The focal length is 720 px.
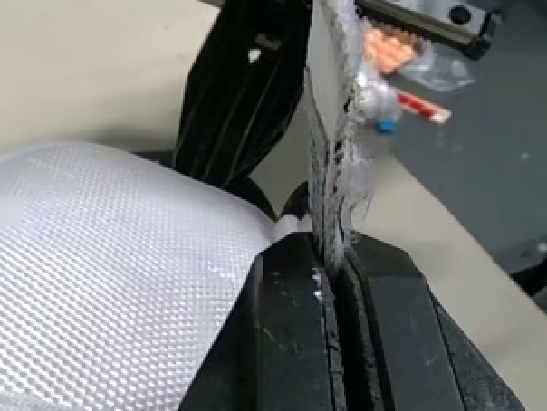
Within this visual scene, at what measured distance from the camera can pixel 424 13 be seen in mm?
207

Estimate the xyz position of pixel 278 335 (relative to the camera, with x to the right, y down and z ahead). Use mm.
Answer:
(0, 12, 68)

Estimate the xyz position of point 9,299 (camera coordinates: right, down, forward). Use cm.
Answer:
(-4.0, 1.4, 10.8)

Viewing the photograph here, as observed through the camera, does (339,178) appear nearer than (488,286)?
Yes

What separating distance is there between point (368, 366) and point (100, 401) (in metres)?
0.044

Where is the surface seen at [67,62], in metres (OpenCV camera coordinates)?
(-0.089, -0.062, 0.304)

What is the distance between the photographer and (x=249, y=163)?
0.660ft

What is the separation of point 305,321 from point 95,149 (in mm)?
99

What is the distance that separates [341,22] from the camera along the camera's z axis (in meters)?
0.080

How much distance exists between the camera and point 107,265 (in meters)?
0.117

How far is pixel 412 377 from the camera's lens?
0.066 m

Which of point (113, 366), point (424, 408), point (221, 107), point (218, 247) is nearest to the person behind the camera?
point (424, 408)

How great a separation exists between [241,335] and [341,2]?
0.125ft

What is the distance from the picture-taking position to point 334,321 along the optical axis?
0.234ft

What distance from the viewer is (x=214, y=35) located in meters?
0.211

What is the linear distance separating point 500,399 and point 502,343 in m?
0.166

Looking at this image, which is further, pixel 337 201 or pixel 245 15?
pixel 245 15

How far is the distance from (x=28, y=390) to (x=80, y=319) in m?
0.014

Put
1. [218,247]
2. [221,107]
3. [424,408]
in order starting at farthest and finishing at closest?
[221,107] → [218,247] → [424,408]

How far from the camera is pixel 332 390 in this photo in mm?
64

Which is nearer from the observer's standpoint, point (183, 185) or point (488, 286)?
point (183, 185)

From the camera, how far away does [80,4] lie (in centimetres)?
34.1

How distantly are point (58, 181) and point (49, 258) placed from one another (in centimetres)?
2.8
